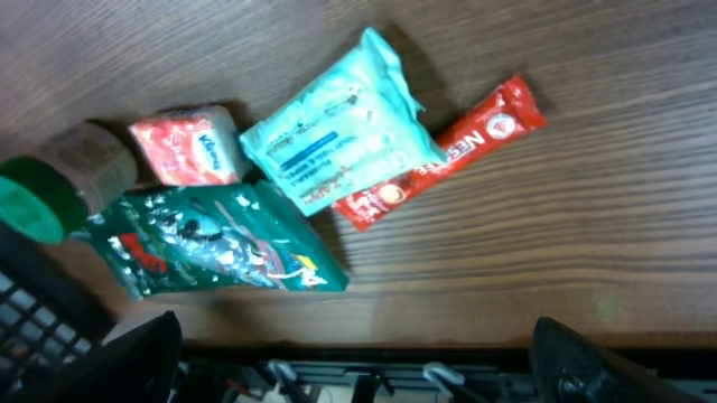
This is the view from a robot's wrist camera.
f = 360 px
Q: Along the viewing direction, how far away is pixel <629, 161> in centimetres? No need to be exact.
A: 21cm
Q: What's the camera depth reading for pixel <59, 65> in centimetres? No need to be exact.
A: 28cm
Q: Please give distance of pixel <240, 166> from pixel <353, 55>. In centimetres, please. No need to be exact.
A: 12cm
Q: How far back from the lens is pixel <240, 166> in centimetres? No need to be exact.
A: 27cm
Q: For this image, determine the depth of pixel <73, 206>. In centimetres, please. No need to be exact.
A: 27cm
